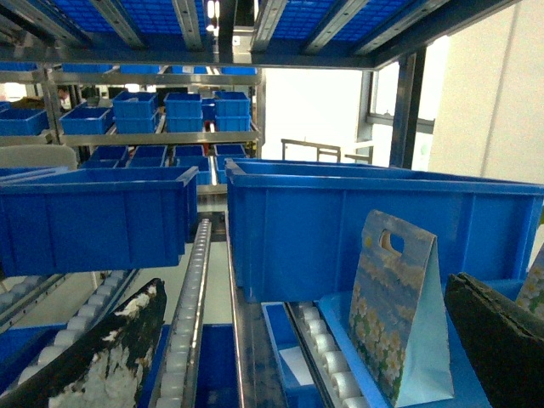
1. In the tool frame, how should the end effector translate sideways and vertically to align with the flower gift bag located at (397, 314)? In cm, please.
right: 9.7 centimeters, down: 16.8 centimeters
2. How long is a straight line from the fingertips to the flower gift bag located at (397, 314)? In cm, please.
24.2 centimeters
